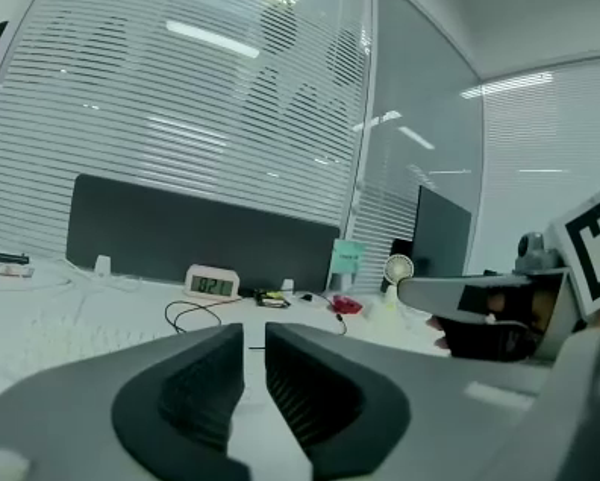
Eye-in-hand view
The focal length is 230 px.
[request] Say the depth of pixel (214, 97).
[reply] Approx. 56.7 centimeters
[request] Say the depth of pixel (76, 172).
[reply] Approx. 41.2 centimeters
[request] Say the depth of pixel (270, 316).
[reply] Approx. 57.6 centimeters
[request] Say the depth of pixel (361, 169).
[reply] Approx. 84.4 centimeters
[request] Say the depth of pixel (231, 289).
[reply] Approx. 58.1 centimeters
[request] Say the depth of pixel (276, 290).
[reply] Approx. 71.7 centimeters
